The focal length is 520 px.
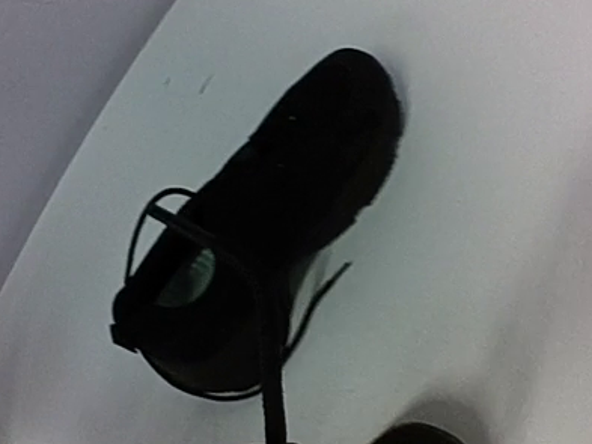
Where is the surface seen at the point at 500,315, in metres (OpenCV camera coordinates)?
(0.131, 0.060, 0.312)

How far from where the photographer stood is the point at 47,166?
24.11 inches

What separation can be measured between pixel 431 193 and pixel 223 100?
245 mm

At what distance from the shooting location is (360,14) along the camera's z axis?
0.467m

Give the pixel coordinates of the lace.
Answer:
(271, 367)

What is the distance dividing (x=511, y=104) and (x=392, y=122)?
93mm

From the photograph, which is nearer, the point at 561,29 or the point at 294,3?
the point at 561,29

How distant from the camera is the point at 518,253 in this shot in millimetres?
322

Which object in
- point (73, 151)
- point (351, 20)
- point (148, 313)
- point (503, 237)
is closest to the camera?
point (148, 313)

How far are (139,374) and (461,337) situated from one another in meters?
0.272

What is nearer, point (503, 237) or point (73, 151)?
point (503, 237)

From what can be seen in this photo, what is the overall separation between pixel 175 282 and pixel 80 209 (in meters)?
0.284

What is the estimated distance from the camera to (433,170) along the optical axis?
373 millimetres

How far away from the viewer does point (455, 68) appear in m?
0.396

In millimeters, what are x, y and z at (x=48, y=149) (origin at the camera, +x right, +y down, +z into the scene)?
(-314, -90, 605)

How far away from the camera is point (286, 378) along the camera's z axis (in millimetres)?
365

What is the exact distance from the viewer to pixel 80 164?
59.1cm

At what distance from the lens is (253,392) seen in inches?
14.47
